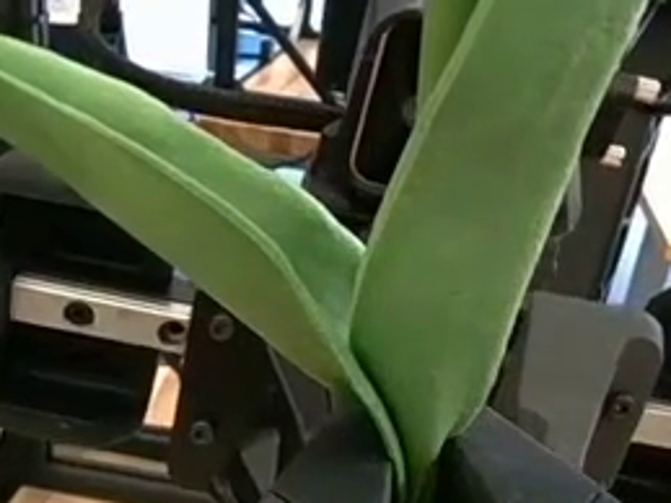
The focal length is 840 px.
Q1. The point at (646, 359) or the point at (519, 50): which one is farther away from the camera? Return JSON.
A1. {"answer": "point at (646, 359)"}

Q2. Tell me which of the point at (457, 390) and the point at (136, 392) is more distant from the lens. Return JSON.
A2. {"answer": "point at (136, 392)"}

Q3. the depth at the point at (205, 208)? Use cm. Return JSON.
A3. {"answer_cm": 10.3}

